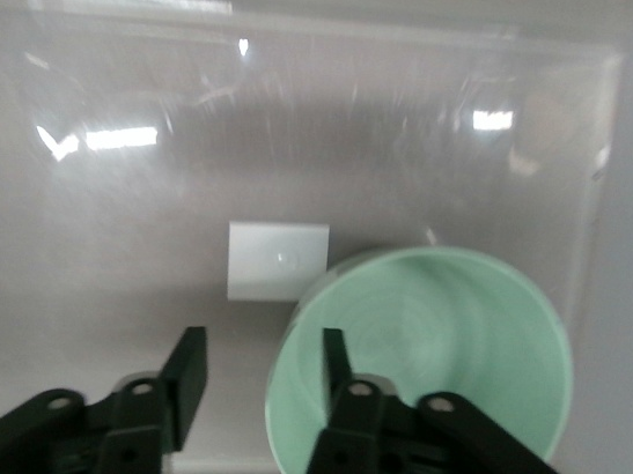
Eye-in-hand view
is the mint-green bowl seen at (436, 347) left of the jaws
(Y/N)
N
